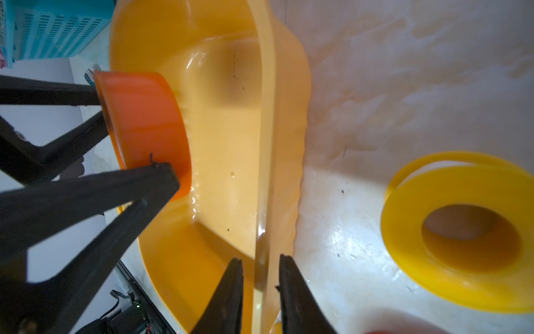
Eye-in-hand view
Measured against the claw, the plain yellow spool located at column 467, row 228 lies right.
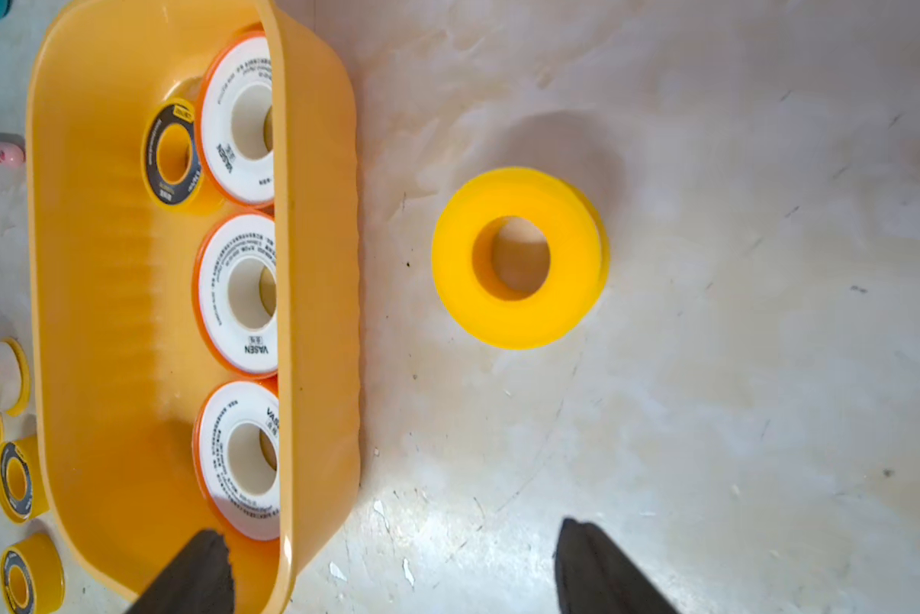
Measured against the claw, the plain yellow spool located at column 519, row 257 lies right.
